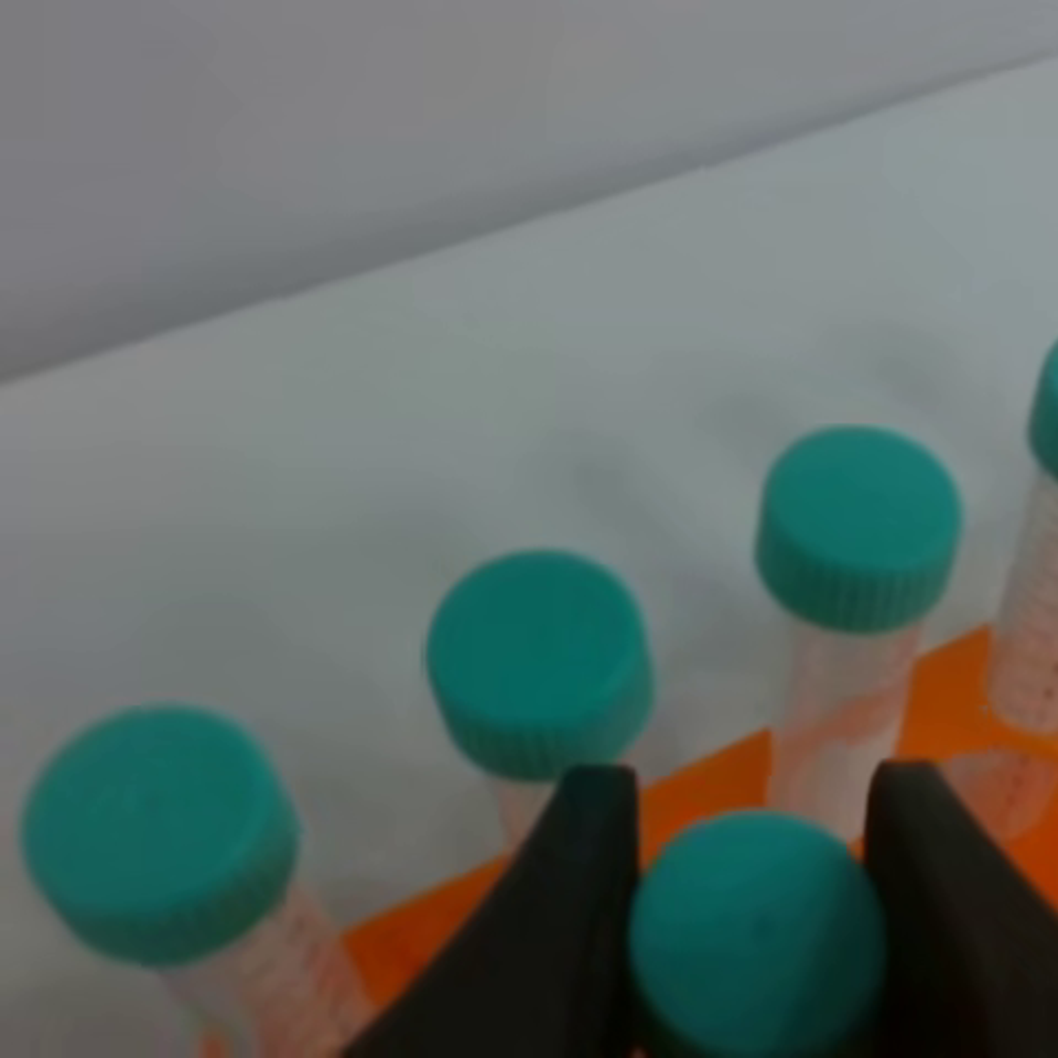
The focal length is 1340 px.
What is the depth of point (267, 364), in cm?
33.2
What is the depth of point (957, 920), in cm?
8.7
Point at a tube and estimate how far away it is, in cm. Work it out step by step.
Location: (754, 937)
Edge pixels: (629, 933), (882, 933)
Size in pixels = 882 - 629 = 253 px
True size ~ 1.9 cm
Depth = focal length * true size / size in pixels = 1340 * 1.9 / 253 = 10.1 cm
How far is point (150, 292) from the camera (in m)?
0.331
